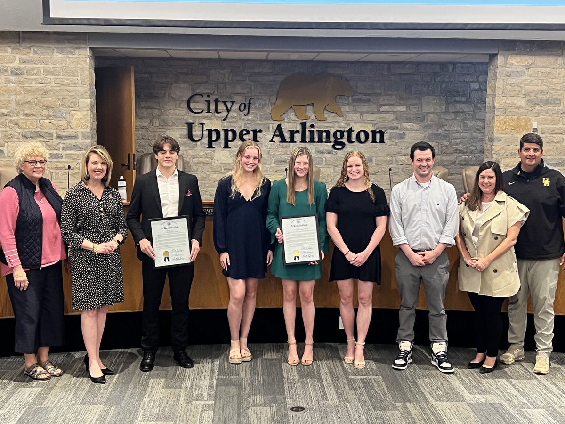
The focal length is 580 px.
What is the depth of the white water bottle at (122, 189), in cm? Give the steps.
Edges: (122, 175), (122, 201)
Physical size ≈ 29.3 cm
Apparent size = 201 - 175 = 26 px
Distance from the camera = focal length × physical size / apparent size = 580 × 29.3 / 26 = 653.6 cm
